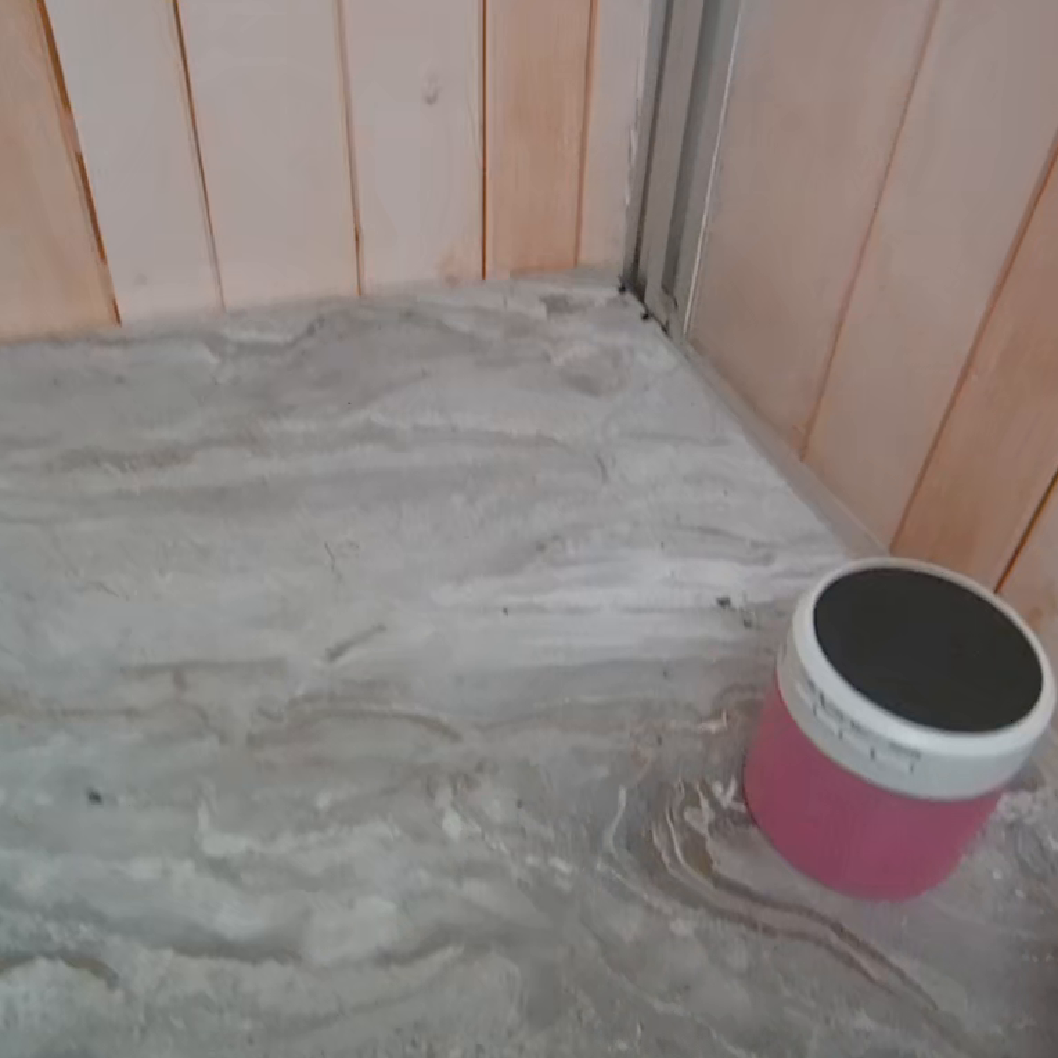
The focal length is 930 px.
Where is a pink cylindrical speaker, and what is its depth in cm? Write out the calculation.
Position in the image: (916, 687)
Opposite edges: (791, 864), (977, 585)
Size in pixels = √((977 - 791)² + (864 - 585)²) = 335 px
True size ≈ 8.0 cm
Depth = focal length × true size / size in pixels = 930 × 8.0 / 335 = 22.2 cm
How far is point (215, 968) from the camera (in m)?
0.218
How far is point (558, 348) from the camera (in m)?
0.424
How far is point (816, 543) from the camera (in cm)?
33.7
